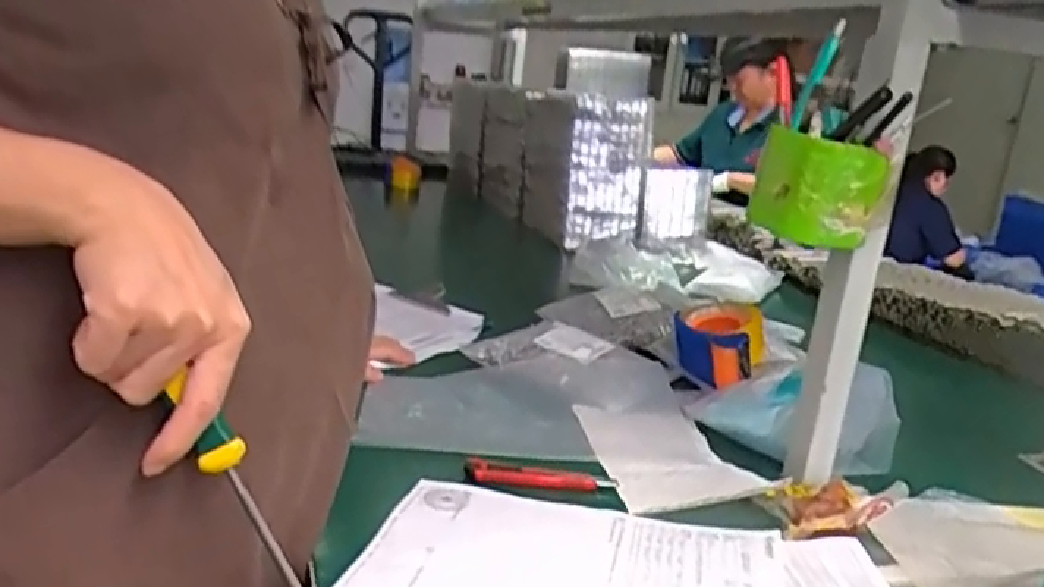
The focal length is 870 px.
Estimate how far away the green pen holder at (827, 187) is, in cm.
69.2
